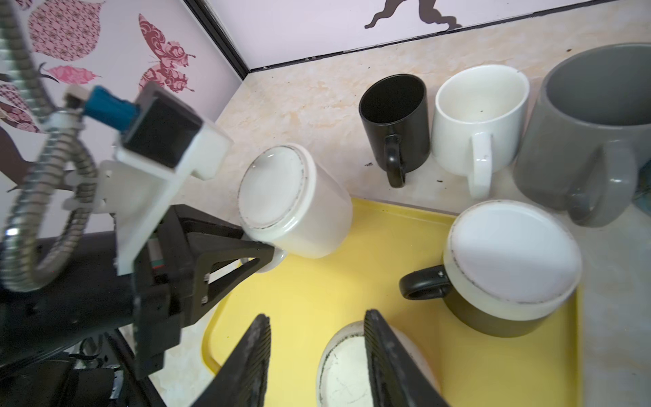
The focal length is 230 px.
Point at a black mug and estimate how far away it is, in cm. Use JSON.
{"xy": [394, 100], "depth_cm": 31.3}
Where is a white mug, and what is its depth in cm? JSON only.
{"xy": [487, 126], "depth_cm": 21.8}
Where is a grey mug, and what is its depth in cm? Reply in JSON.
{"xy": [586, 140], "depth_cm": 16.4}
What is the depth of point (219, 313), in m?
0.347
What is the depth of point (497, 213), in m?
0.163
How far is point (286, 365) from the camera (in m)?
0.274
